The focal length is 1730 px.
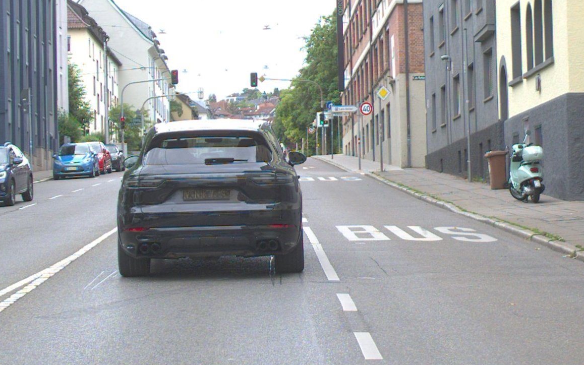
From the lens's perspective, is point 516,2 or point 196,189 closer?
point 196,189

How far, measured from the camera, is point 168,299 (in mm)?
16522

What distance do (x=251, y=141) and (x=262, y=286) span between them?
4.81ft

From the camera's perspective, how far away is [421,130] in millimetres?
73878

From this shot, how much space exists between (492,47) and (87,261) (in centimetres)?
2872

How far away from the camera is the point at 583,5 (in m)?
33.9

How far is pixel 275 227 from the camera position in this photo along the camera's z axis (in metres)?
17.3

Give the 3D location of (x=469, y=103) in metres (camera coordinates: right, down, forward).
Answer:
(5.55, -2.47, 54.07)

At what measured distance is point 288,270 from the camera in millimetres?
17941

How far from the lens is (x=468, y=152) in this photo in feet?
177

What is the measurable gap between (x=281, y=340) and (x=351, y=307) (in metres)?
2.37

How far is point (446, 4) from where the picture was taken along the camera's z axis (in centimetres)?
6047

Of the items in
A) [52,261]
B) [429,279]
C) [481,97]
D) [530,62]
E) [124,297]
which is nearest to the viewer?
[124,297]

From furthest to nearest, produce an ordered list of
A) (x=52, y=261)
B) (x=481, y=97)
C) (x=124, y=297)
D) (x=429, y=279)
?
(x=481, y=97) > (x=52, y=261) > (x=429, y=279) > (x=124, y=297)

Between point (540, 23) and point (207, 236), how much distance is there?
76.9ft

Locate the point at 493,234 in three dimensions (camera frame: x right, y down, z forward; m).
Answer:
(3.07, 0.79, 26.32)

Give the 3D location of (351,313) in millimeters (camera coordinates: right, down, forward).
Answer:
(514, 1129, 14989)

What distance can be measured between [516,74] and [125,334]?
1218 inches

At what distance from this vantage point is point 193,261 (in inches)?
686

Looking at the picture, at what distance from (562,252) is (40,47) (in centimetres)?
5960

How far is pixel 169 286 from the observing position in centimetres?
1778

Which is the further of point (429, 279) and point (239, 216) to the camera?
point (429, 279)

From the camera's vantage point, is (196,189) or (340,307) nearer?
(340,307)
